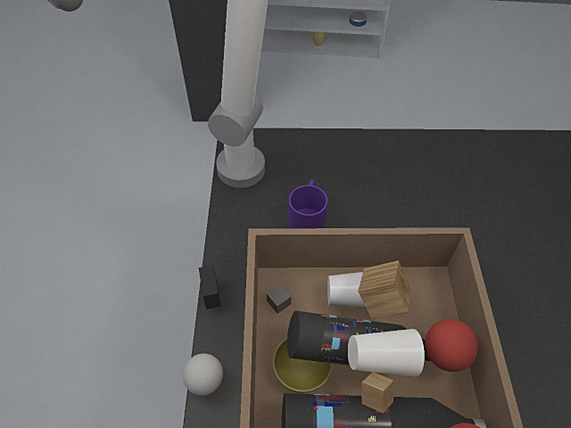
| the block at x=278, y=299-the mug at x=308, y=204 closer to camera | The block |
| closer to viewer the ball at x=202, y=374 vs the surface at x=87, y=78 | The ball at x=202, y=374 |
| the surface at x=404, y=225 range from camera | 1.073 meters |
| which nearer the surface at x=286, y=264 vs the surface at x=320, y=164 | The surface at x=286, y=264 |
